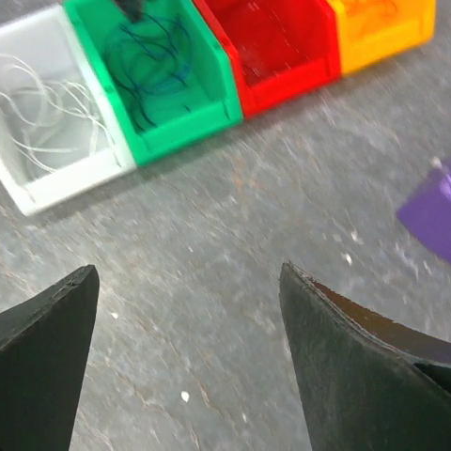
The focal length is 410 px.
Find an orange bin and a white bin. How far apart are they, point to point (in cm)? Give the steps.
Orange bin: at (385, 27), depth: about 47.5 cm
White bin: at (37, 38), depth: about 42.0 cm
Offset across the image: about 39.2 cm
Depth offset = 47.5 - 42.0 = 5.5 cm
Distance = sqrt(offset across the image^2 + depth offset^2) = sqrt(39.2^2 + 5.5^2) = 39.6 cm
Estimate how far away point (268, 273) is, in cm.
39.8
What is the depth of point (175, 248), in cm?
40.9
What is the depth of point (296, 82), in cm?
42.4
